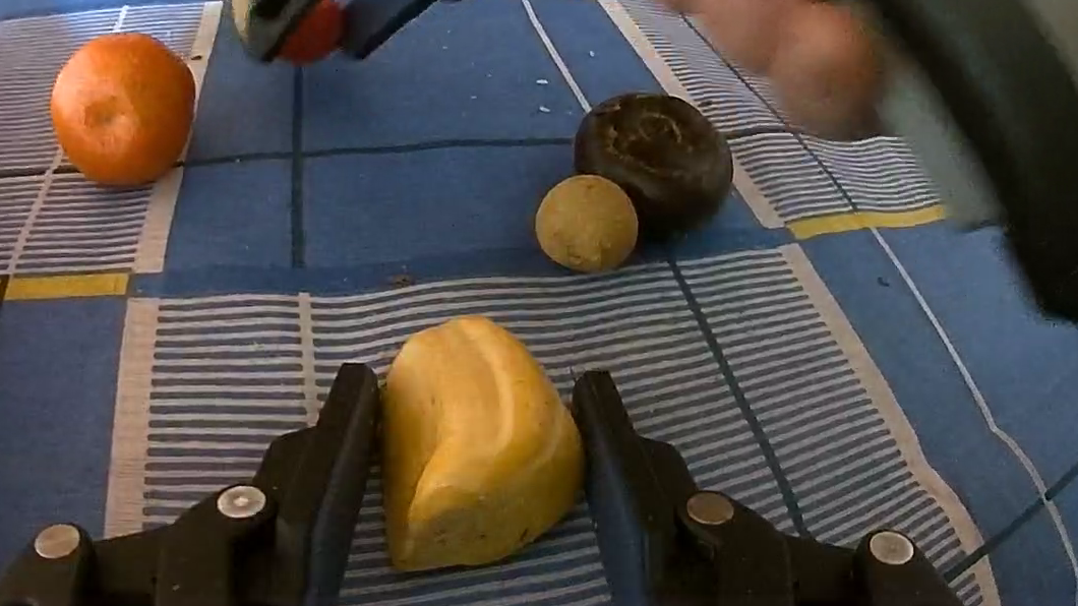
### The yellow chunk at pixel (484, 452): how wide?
Approx. 3.4 centimetres.

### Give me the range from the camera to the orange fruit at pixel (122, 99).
Approx. 13.8 centimetres.

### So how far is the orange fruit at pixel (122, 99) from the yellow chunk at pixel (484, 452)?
Approx. 12.1 centimetres.

